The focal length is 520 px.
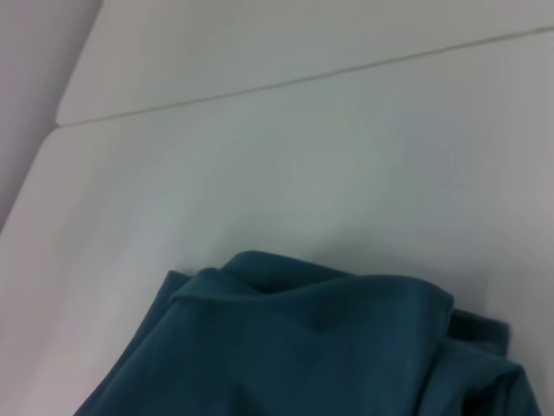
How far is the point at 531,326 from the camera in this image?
24.5 cm

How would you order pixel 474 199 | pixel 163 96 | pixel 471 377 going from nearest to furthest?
pixel 471 377 < pixel 474 199 < pixel 163 96

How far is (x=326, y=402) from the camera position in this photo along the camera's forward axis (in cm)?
25.8

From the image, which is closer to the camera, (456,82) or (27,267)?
(456,82)

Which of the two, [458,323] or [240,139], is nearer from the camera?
[458,323]

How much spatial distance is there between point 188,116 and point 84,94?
0.233m

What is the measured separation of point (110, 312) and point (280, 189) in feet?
0.611

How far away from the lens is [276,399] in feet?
0.899

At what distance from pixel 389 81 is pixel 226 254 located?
16.8 cm

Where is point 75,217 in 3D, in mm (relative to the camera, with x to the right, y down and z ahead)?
(-214, 8, 547)

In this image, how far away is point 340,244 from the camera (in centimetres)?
32.9

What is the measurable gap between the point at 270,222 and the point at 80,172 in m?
0.301

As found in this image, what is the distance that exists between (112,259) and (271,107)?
7.80 inches

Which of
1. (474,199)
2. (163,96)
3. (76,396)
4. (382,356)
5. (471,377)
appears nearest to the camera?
(471,377)

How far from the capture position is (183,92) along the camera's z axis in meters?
0.519

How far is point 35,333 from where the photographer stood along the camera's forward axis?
50.2cm

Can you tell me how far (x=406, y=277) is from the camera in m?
0.258

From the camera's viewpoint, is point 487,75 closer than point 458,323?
No

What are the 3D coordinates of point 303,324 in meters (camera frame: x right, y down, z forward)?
(0.011, 0.061, 0.281)

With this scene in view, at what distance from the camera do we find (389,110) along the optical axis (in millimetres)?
350

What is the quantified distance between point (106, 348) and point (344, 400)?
245 millimetres

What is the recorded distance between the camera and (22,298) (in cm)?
54.3

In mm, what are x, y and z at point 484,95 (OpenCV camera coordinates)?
(119, -67, 311)
